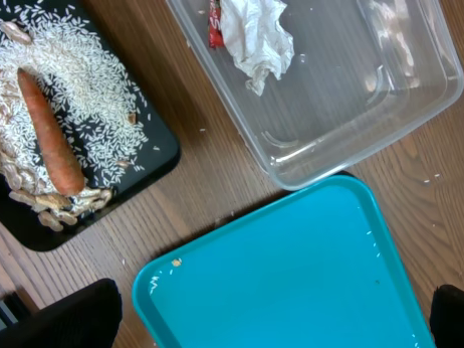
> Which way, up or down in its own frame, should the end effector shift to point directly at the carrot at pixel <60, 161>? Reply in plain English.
Move the gripper down.
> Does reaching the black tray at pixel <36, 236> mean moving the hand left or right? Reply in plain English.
Hmm, left.
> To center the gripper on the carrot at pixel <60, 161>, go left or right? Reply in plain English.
The carrot? left.
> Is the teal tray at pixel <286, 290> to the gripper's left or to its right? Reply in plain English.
Right, judging by the image.
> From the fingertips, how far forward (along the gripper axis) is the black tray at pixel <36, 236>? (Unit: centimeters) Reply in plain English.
20.5 centimeters or so.
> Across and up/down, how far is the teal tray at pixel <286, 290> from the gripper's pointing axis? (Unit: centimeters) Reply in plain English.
Move 1.1 centimeters right and 22.3 centimeters down.
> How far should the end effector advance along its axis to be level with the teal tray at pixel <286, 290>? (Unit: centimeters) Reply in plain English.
Approximately 23.0 centimeters.
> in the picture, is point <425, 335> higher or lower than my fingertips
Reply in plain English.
Point <425, 335> is lower in the picture.
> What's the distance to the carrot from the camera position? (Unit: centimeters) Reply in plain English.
I'd estimate 31.1 centimeters.
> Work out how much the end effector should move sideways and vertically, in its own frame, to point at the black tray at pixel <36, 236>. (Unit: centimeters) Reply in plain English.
You'd move 25.1 centimeters left and 12.7 centimeters down.
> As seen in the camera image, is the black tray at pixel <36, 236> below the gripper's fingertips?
No.
